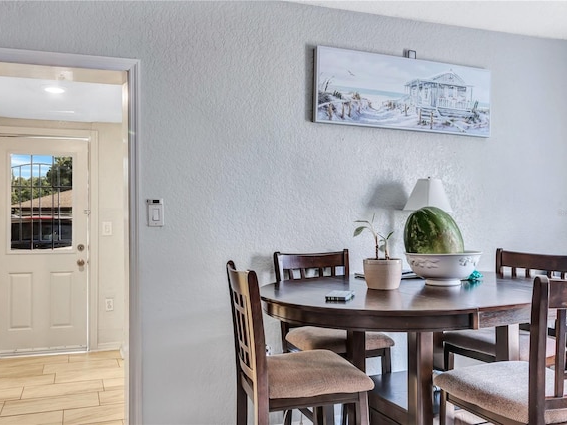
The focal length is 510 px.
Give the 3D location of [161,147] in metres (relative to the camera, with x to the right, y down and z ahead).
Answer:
(-0.61, -0.33, 2.54)

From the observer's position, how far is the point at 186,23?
2596mm

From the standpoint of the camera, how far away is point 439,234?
2111 mm

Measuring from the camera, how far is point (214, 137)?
264 cm

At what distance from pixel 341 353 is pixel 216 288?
0.73m

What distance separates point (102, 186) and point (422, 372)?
12.3ft

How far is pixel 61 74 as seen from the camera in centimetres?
248

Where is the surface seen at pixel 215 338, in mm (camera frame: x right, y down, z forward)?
(-352, 649, 2621)

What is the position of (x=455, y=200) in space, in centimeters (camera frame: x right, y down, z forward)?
(105, -8, 314)

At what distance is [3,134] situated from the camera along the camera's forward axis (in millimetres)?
4545

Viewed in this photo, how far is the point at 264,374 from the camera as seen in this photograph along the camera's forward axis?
1671mm

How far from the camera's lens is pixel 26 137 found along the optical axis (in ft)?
15.1

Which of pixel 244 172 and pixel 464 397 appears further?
pixel 244 172

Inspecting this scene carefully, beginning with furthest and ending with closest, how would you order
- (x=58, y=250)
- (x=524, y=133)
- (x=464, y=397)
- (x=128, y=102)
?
(x=58, y=250)
(x=524, y=133)
(x=128, y=102)
(x=464, y=397)

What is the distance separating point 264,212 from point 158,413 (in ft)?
3.74

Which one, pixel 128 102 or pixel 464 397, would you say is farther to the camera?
pixel 128 102

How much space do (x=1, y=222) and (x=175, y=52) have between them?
2928 mm

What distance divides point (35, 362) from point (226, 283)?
2.58 meters

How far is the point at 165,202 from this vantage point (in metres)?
2.54

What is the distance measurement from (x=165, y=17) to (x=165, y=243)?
114 centimetres

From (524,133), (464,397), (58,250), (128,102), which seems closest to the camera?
(464,397)

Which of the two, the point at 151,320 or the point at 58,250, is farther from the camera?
the point at 58,250

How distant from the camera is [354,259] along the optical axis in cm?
292
